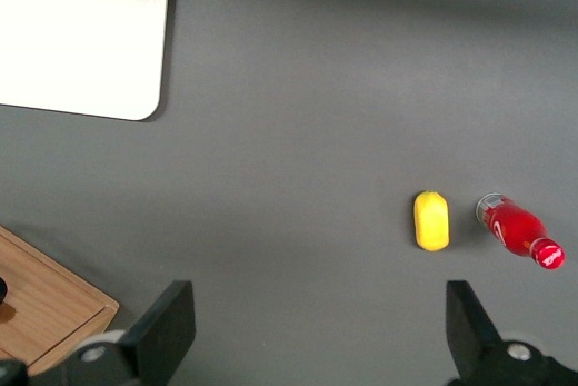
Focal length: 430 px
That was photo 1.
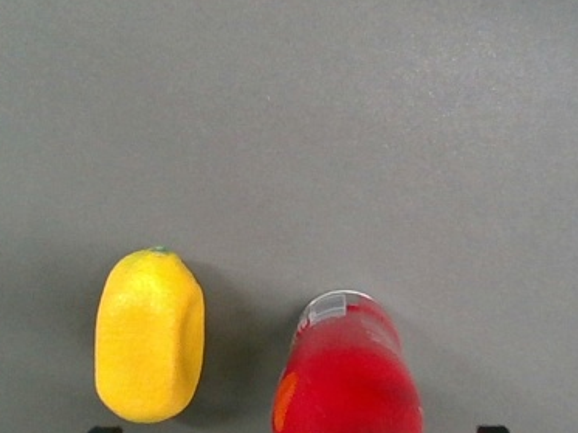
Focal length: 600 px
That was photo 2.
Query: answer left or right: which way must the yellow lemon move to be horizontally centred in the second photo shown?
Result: Right
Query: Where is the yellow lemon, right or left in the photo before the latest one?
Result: Right
